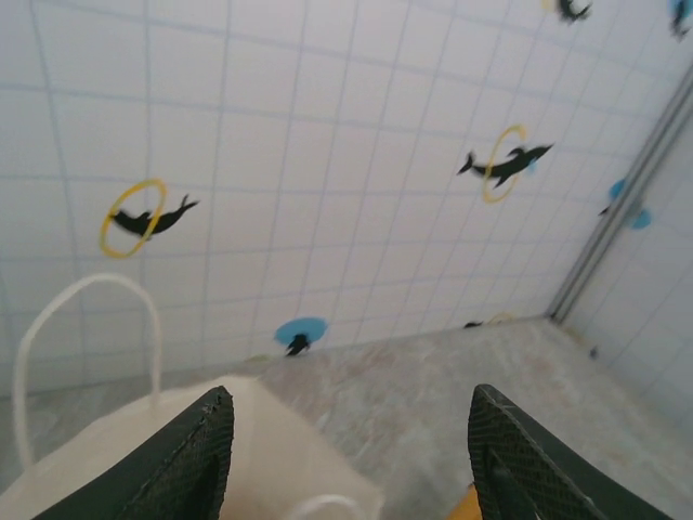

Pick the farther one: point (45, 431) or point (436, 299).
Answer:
Point (436, 299)
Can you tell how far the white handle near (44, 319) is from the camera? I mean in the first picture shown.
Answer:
Approx. 49.9 cm
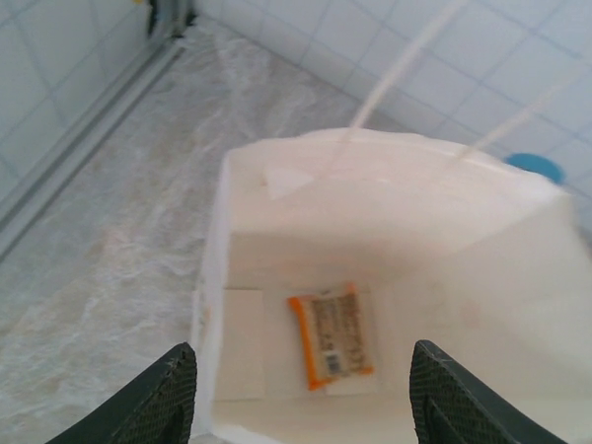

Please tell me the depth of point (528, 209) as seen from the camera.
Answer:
Approx. 24.2 cm
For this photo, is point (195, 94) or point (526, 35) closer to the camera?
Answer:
Point (526, 35)
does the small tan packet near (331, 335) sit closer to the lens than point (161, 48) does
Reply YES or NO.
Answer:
YES
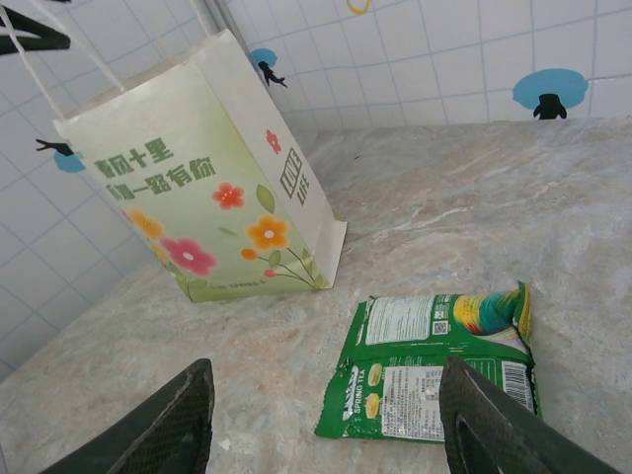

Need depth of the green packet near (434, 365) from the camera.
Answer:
Approx. 28.2 cm
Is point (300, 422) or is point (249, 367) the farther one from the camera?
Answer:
Point (249, 367)
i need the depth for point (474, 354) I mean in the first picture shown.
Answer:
Approx. 78.6 cm
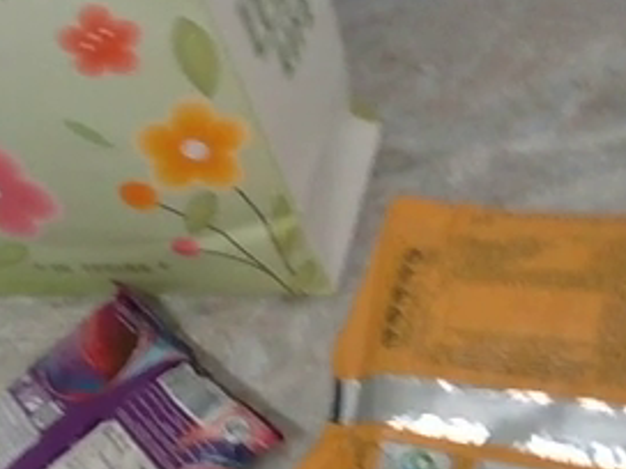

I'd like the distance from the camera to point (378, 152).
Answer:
Approx. 46.5 cm
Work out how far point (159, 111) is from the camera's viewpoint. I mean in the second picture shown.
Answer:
Approx. 47.5 cm
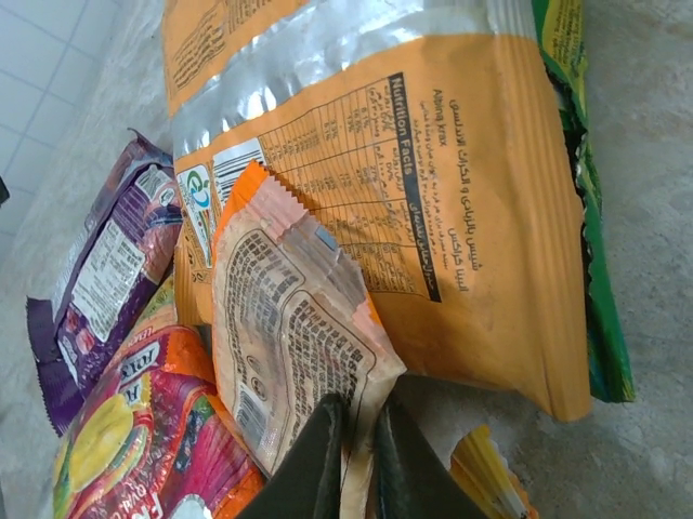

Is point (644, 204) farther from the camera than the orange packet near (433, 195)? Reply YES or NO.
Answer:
YES
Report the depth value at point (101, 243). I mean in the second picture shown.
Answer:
Approx. 39.8 cm
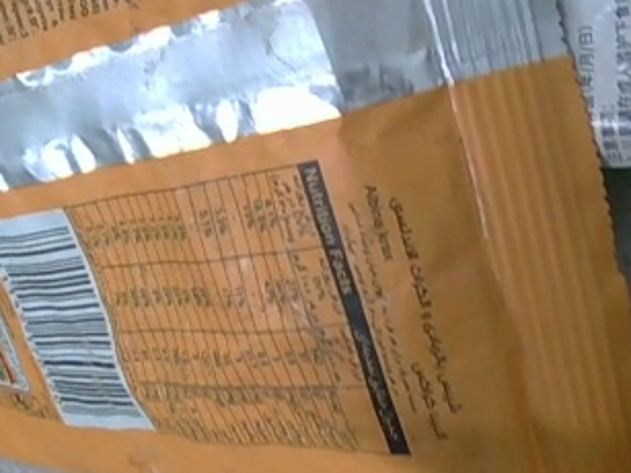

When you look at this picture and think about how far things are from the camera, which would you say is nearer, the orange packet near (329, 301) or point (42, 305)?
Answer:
The orange packet near (329, 301)
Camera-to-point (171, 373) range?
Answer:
Approx. 13.7 cm
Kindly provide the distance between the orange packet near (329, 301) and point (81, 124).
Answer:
Approx. 4.9 cm
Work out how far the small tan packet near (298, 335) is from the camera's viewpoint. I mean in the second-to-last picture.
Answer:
Approx. 10.3 cm
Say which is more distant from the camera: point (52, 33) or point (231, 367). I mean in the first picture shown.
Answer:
Point (231, 367)
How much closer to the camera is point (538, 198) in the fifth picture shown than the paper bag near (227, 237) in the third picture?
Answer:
31.0 cm
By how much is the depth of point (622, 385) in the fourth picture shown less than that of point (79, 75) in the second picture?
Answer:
19.2 cm
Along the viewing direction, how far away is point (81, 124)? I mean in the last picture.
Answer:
Approx. 12.8 cm
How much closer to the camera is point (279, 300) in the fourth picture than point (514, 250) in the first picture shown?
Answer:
39.3 cm
